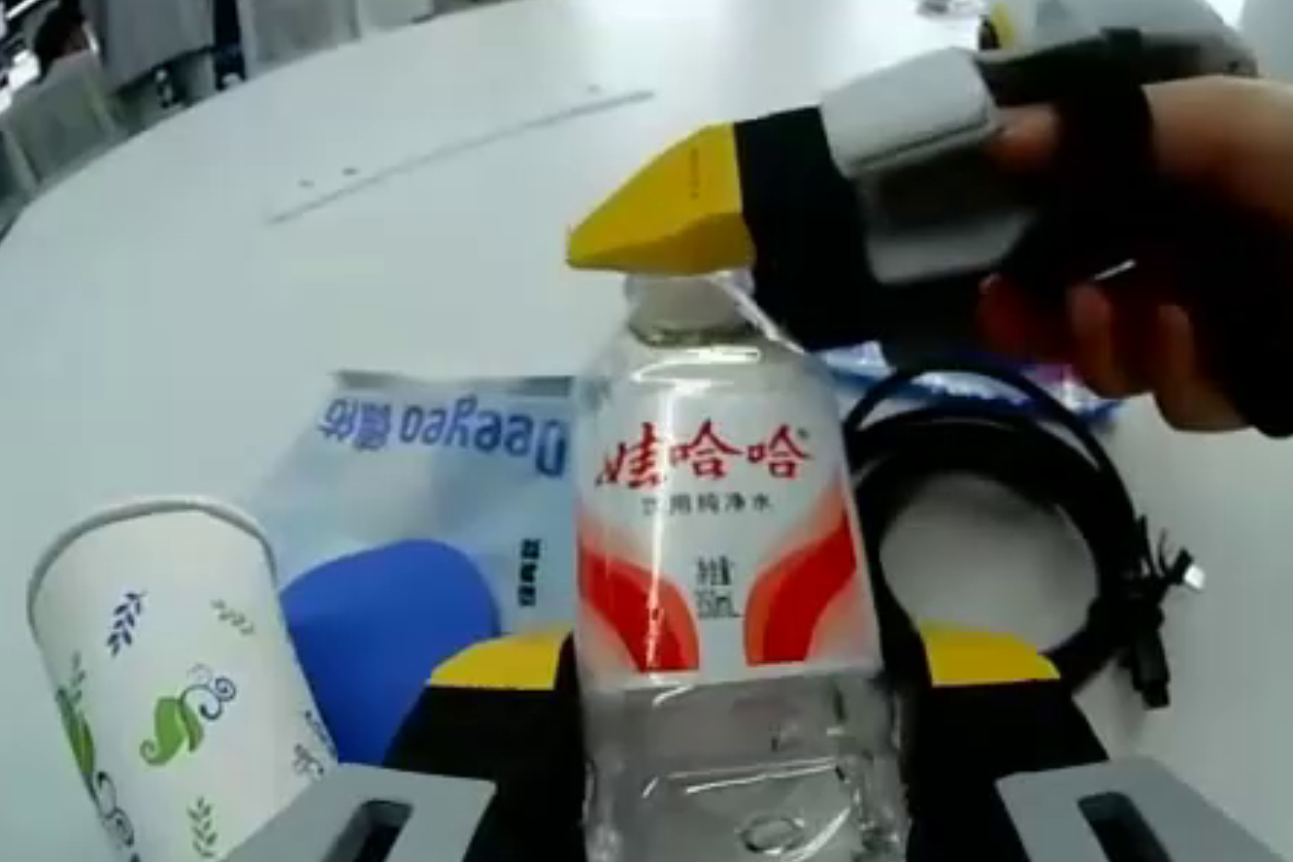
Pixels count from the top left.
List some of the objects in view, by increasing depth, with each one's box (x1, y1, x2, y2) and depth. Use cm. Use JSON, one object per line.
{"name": "blue plastic object", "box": [282, 539, 501, 763], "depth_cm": 12.6}
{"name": "black coiled cable", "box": [845, 358, 1191, 708], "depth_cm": 18.7}

